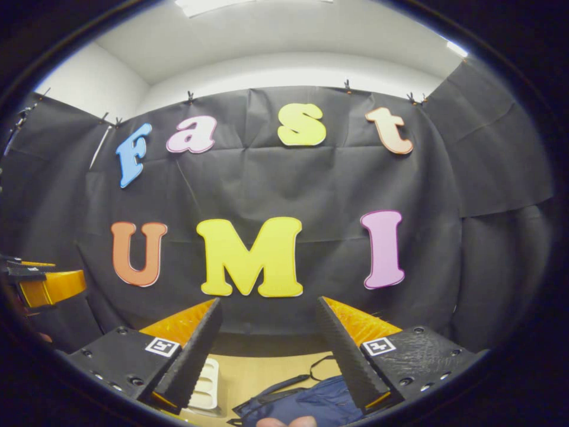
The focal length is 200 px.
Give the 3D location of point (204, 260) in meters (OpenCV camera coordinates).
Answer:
(-0.277, 0.181, 0.620)

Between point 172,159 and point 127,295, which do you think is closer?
point 127,295

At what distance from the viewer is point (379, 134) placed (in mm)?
745

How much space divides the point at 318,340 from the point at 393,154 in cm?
88.8

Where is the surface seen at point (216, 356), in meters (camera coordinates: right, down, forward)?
(-0.275, 0.680, 0.571)

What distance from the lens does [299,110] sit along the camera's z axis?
0.758 m

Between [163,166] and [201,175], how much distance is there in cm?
20.4

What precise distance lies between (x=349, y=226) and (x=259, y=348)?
0.595 metres

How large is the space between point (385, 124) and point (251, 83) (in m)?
0.721

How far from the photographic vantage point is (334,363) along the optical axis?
0.528 meters

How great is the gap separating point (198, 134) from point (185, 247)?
538 millimetres

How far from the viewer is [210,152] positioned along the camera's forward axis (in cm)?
70.2

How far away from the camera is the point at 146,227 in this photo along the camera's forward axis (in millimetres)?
617

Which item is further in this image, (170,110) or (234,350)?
(170,110)

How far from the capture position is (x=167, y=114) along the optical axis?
751mm

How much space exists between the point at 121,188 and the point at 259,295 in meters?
0.768

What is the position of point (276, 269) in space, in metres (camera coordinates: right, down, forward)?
(-0.023, 0.202, 0.604)

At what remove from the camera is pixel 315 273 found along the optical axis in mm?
605

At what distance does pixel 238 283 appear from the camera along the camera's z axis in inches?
23.32

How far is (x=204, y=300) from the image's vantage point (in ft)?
1.910

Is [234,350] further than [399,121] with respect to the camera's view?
No
